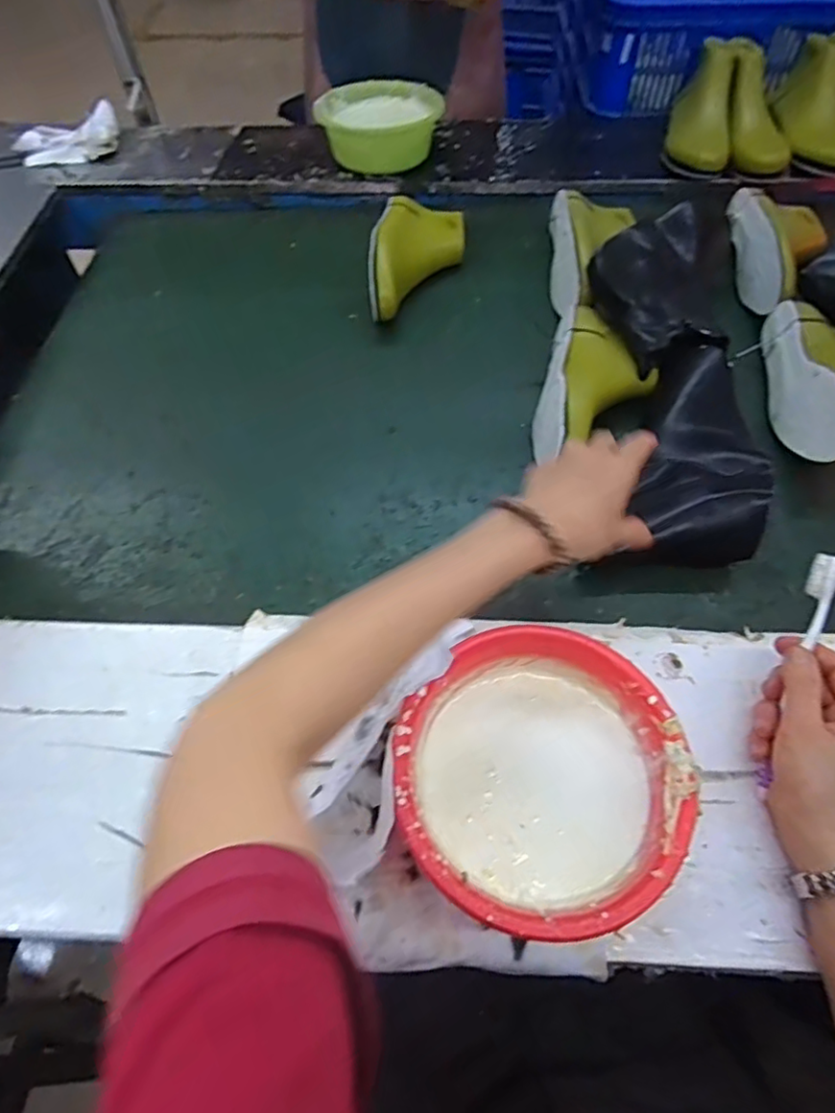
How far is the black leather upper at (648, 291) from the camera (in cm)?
70.0
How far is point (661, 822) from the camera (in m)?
0.392
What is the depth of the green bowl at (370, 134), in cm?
97.5
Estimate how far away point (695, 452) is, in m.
0.595
